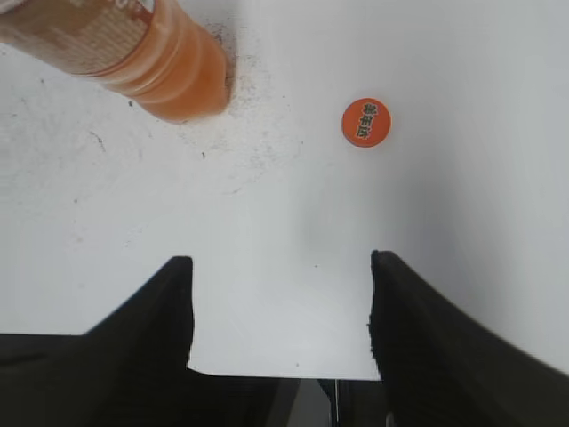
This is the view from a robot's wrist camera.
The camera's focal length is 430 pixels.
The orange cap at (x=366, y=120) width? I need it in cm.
2.9 centimetres.
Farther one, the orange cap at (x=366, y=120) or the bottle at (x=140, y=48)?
The orange cap.
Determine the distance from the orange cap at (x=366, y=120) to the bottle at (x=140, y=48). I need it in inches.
5.2 inches.
